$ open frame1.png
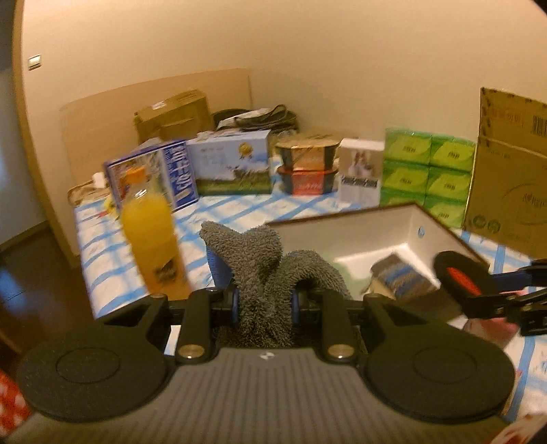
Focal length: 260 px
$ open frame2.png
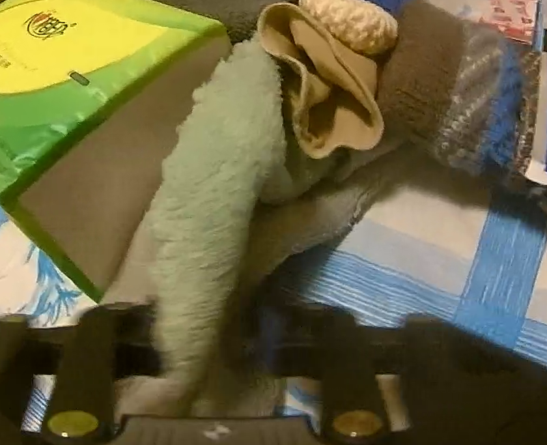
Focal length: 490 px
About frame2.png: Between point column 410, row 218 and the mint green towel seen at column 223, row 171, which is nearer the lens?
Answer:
The mint green towel seen at column 223, row 171
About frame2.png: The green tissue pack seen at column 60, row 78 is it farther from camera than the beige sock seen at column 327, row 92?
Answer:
No
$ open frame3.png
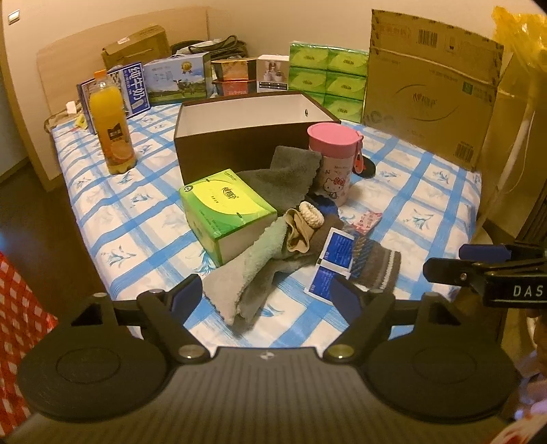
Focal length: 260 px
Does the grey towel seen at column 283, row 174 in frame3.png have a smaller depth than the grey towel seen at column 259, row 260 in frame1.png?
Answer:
No
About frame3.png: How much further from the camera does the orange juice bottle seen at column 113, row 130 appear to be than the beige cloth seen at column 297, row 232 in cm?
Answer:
15.0 centimeters
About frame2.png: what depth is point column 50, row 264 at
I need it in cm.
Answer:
20.7 centimeters
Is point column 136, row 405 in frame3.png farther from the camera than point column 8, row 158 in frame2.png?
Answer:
No
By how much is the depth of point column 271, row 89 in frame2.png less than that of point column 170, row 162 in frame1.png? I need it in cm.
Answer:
61.1 centimeters
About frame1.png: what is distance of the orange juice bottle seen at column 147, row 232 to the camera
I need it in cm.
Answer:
34.4 centimeters
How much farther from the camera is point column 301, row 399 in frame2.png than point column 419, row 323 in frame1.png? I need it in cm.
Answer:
8.3 centimeters
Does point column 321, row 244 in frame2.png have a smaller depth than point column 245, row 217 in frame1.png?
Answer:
Yes
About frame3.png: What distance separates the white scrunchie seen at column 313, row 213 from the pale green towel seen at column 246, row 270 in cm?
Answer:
14.4 centimeters
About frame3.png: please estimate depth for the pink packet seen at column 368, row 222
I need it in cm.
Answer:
41.6 centimeters
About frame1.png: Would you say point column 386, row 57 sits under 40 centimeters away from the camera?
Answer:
No
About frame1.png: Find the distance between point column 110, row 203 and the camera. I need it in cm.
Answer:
88.6 centimeters
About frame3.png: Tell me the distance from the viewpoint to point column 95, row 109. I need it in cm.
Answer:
46.7 centimeters
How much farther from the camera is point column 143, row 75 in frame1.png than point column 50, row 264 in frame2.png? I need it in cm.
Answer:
105.8 centimeters
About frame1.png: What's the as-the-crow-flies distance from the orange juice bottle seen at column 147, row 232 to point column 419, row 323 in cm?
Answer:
35.4 centimeters
